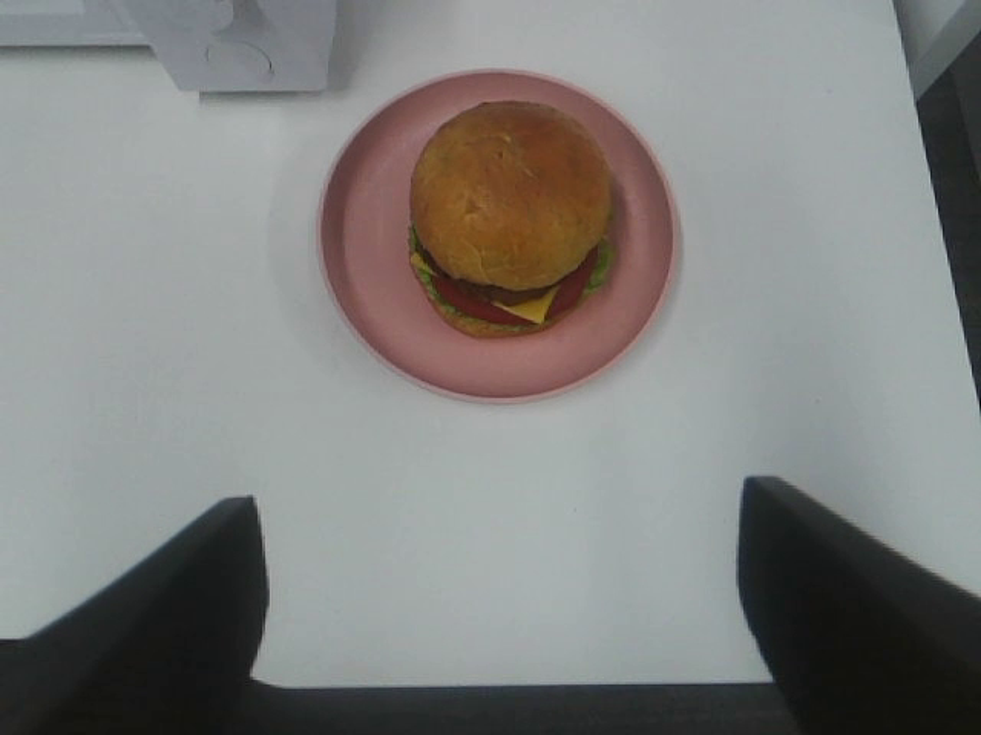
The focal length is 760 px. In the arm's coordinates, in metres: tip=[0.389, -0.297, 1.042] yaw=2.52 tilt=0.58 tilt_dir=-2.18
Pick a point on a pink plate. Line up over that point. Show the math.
Pink plate: pixel (368, 291)
Where the gripper would land: (491, 531)
Gap right in the image ≈ -0.071 m
Gap up in the image ≈ 0.135 m
Image right, in the arm's axes = (cos(yaw), sin(yaw)) = (cos(2.52), sin(2.52)) = (-0.813, 0.582)
Image up, in the arm's axes = (-sin(yaw), cos(yaw)) = (-0.582, -0.813)
Move = gap right × image right + gap up × image up = -0.071 × (-0.813, 0.582) + 0.135 × (-0.582, -0.813) = (-0.021, -0.151) m
New position = tip + move = (0.389, -0.297) + (-0.021, -0.151) = (0.368, -0.448) m
Distance to move = √((-0.021)² + (-0.151)²) = 0.152 m
Already lined up (within 0.02 m)? 0.152 ≥ 0.02, so no
